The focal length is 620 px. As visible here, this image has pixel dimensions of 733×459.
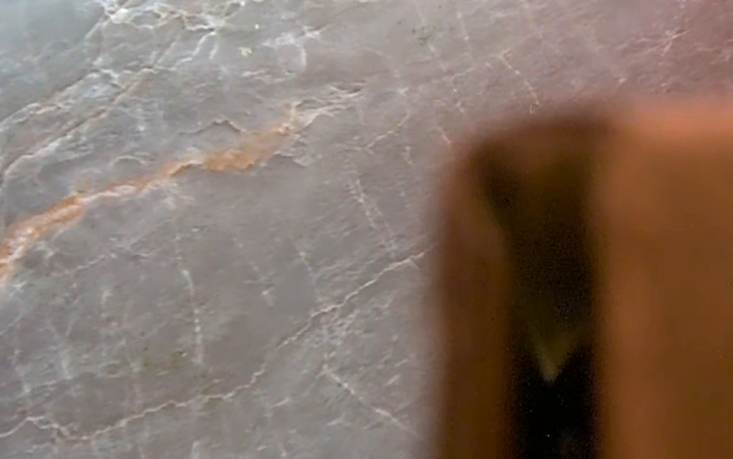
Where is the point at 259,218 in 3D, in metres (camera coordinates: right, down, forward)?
(-0.024, -0.003, 0.173)

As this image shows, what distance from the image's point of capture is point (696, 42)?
0.476 feet

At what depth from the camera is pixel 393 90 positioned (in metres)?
0.169

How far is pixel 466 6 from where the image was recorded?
0.167 m

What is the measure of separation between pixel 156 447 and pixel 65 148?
0.249 feet

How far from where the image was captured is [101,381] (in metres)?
0.178

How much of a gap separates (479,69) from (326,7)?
0.045 metres

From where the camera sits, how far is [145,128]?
0.616 feet

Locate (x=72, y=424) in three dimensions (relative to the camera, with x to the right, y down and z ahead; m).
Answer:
(-0.063, 0.041, 0.178)

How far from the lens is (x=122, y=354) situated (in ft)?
0.582

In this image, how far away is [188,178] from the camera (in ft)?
0.595

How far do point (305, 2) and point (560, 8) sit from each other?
0.069 m

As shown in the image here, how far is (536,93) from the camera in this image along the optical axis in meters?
0.156

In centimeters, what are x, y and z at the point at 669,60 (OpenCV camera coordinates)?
(7.7, -4.1, 14.7)

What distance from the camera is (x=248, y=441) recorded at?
0.538ft

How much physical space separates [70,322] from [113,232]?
0.071 feet
